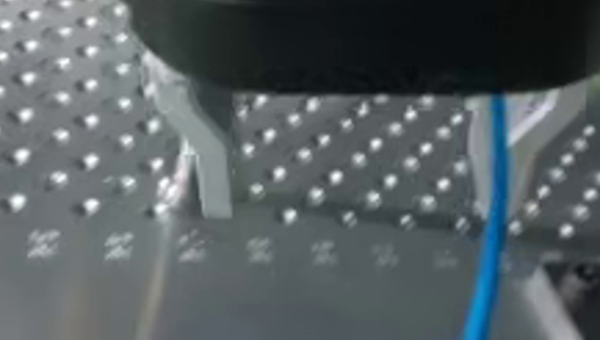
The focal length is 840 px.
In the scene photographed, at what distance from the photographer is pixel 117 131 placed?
0.27 meters

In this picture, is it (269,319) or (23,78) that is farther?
(23,78)

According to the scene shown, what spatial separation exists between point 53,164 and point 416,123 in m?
0.14

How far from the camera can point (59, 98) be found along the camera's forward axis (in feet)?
0.91

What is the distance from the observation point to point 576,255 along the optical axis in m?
0.28

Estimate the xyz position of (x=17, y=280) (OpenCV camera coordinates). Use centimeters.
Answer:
(-7.2, 2.8, 21.5)

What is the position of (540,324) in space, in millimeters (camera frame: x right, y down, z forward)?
(71, 46, 251)

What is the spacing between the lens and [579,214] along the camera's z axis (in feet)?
0.99

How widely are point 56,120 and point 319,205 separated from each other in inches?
3.46

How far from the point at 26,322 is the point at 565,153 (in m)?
0.21

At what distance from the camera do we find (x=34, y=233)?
22.8cm

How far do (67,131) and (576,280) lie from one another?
165 millimetres

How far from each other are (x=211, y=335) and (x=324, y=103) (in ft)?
0.40

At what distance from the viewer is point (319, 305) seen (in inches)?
9.22

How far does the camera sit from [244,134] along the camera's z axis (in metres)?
0.29

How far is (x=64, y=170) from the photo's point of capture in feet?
0.82

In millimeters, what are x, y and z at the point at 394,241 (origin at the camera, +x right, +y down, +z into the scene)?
(29, 22, 263)

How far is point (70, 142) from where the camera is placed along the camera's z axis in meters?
0.26

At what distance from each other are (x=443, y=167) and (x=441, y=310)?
70 mm
